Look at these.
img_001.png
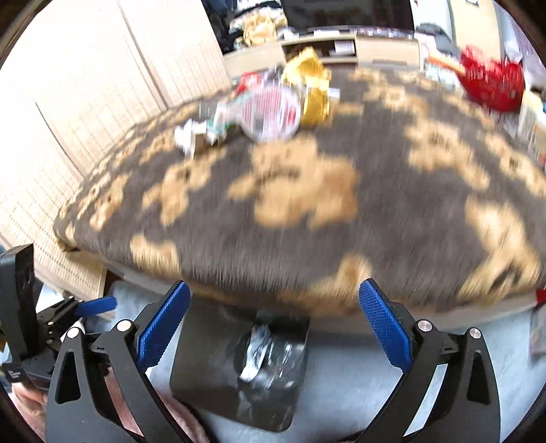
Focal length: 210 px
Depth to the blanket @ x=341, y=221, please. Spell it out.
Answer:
Fourteen centimetres.
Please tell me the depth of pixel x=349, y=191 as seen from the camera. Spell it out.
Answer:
Fifteen centimetres.
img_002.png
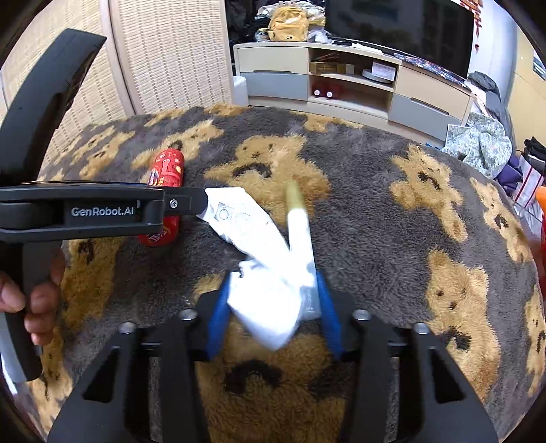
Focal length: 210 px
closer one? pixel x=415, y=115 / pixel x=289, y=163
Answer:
Pixel x=289, y=163.
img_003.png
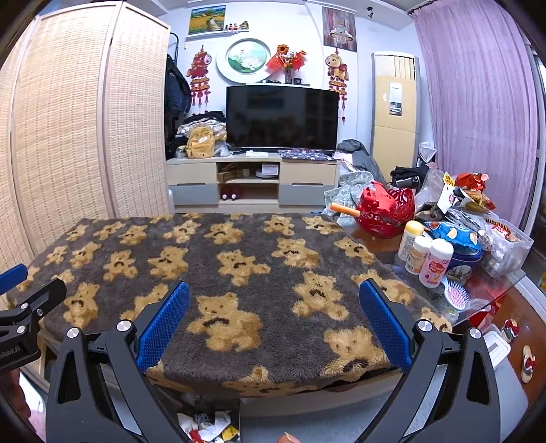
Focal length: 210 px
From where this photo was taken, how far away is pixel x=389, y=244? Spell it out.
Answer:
Fifty-five centimetres.
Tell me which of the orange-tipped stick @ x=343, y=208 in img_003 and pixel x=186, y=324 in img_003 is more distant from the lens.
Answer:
The orange-tipped stick @ x=343, y=208 in img_003.
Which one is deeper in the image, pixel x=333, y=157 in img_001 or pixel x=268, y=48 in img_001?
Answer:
Pixel x=268, y=48 in img_001.
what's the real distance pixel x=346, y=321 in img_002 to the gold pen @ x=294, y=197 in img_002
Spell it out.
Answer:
Ten centimetres.
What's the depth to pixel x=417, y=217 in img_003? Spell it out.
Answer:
Fifty-three centimetres.
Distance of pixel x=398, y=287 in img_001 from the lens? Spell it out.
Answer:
Eleven centimetres.
